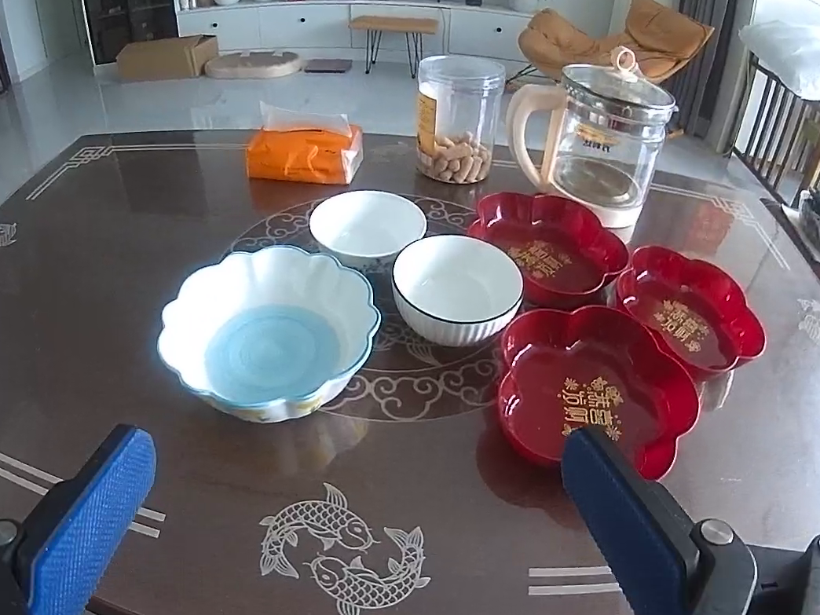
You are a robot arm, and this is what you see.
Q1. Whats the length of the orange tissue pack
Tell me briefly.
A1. It measures roughly 15.2 centimeters.

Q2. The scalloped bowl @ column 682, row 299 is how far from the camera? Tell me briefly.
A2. Approximately 44.9 centimeters.

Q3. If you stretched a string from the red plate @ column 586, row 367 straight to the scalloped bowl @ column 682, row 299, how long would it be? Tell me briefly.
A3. The distance is about 18.1 centimeters.

